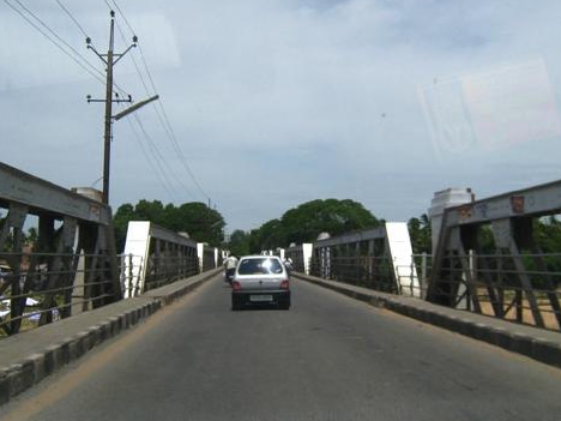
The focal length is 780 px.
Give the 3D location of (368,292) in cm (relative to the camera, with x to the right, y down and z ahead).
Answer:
(294, 271, 2597)

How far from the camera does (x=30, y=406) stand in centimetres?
777

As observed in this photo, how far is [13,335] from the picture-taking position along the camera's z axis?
1197cm

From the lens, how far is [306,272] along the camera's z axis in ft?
201

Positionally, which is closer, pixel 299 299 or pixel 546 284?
pixel 546 284

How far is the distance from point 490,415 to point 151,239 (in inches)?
1042

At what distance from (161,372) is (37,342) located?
84.8 inches

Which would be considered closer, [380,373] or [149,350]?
[380,373]

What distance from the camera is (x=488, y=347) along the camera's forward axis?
457 inches

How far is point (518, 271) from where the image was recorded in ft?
43.5

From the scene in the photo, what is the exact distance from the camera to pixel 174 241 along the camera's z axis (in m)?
40.4

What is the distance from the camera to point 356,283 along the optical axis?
3565 cm

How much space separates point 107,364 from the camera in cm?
1066

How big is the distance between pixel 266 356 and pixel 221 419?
13.2 ft

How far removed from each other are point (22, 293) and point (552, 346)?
795cm

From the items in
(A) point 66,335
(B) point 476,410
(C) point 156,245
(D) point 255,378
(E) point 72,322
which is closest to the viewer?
(B) point 476,410

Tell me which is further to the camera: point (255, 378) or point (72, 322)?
point (72, 322)

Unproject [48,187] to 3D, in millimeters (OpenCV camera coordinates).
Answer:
(-4082, -410, 14118)

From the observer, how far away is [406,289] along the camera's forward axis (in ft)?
80.5

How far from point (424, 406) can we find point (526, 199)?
7.04 meters

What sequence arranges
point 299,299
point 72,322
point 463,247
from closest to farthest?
1. point 72,322
2. point 463,247
3. point 299,299

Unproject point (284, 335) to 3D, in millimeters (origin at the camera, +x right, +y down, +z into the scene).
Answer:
(85, 2189, 13862)

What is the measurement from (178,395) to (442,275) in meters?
12.6
